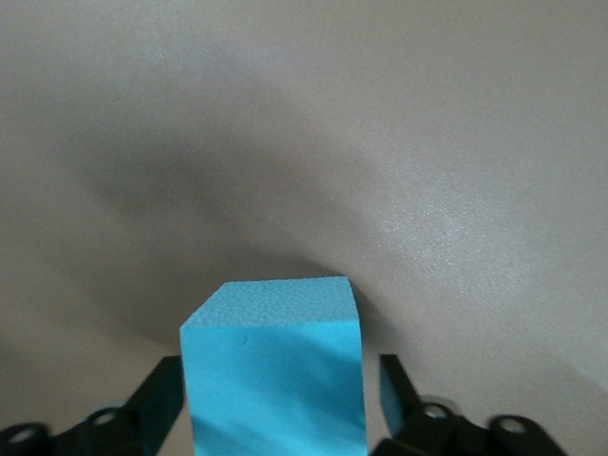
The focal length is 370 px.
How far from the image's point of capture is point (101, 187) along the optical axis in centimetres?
17.2

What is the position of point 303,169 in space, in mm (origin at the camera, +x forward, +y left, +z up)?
(168, 1, 27)

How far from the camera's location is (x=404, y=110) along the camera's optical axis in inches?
6.42

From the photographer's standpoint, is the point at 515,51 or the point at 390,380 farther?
the point at 515,51

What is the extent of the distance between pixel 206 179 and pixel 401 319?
0.369 ft

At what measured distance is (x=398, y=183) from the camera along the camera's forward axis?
0.547ft

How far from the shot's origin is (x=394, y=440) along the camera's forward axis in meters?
0.088

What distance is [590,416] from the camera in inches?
6.92

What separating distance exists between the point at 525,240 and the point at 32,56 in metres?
0.241

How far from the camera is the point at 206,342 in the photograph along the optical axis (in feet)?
0.379

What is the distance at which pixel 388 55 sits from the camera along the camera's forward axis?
0.161 meters

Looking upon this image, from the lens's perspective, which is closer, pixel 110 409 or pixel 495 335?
pixel 110 409

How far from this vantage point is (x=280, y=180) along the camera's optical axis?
0.553 ft

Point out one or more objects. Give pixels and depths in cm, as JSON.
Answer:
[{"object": "bright blue block", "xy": [270, 370], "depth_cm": 11.5}]

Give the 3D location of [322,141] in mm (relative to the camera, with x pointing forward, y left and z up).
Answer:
(166, -7, 40)

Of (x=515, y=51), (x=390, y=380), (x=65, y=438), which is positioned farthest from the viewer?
(x=515, y=51)

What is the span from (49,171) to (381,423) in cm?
20.1

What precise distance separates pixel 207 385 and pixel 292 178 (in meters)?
0.093
